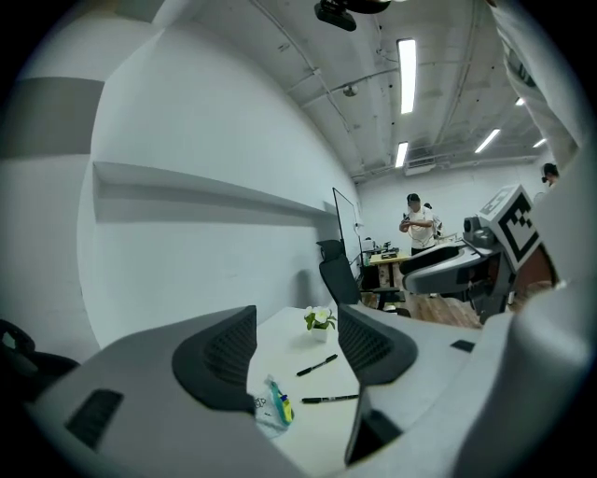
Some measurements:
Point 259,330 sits 0.63 m from the camera.
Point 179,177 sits 0.42 m from the camera.
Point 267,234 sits 0.96 m from the camera.
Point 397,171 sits 4.02 m from the camera.
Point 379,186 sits 4.37 m from the camera.
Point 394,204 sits 4.12 m from the camera.
